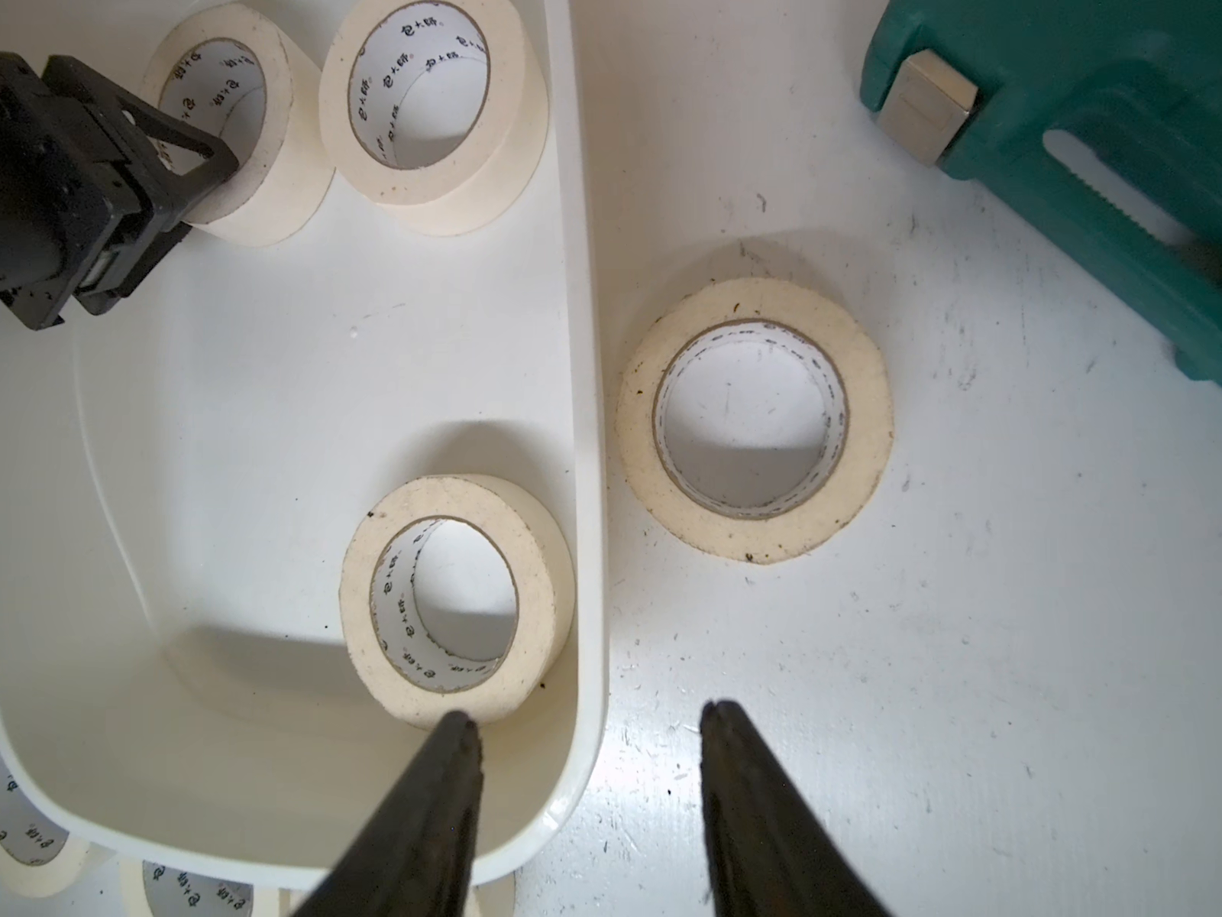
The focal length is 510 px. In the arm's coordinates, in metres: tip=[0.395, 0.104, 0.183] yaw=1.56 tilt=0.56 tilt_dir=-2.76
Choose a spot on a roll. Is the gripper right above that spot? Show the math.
Roll: pixel (399, 40)
Where the gripper would land: (660, 575)
Error right in the picture ≈ -0.137 m
Error up in the picture ≈ 0.265 m
Picture right, in the arm's axes = (cos(yaw), sin(yaw)) = (cos(1.56), sin(1.56)) = (0.011, 1.000)
Picture up, in the arm's axes = (-sin(yaw), cos(yaw)) = (-1.000, 0.011)
Move = error right * picture right + error up * picture up = -0.137 * (0.011, 1.000) + 0.265 * (-1.000, 0.011) = (-0.267, -0.134) m
Target = tip + move = (0.395, 0.104) + (-0.267, -0.134) = (0.128, -0.030) m
Length of the move = sqrt((-0.267)^2 + (-0.134)^2) = 0.299 m
Lined up (within 0.02 m)? 0.299 >= 0.02, so no
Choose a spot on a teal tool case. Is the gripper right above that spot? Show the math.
Teal tool case: pixel (1173, 81)
Where the gripper would land: (660, 575)
Error right in the picture ≈ 0.179 m
Error up in the picture ≈ 0.175 m
Picture right, in the arm's axes = (cos(yaw), sin(yaw)) = (cos(1.56), sin(1.56)) = (0.011, 1.000)
Picture up, in the arm's axes = (-sin(yaw), cos(yaw)) = (-1.000, 0.011)
Move = error right * picture right + error up * picture up = 0.179 * (0.011, 1.000) + 0.175 * (-1.000, 0.011) = (-0.173, 0.181) m
Target = tip + move = (0.395, 0.104) + (-0.173, 0.181) = (0.222, 0.285) m
Length of the move = sqrt((-0.173)^2 + 0.181^2) = 0.250 m
Lined up (within 0.02 m)? 0.250 >= 0.02, so no
